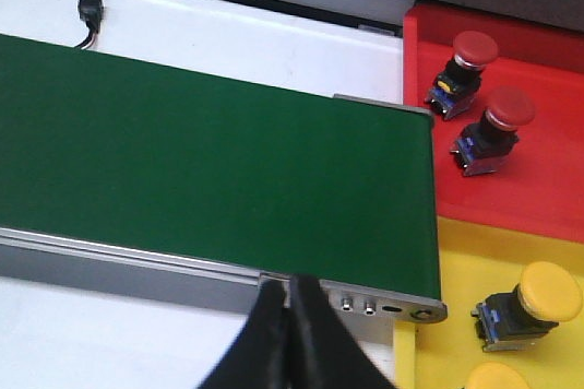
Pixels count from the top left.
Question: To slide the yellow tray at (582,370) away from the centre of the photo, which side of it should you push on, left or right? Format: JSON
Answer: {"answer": "left"}

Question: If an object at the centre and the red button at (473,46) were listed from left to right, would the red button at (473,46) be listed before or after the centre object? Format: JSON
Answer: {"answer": "after"}

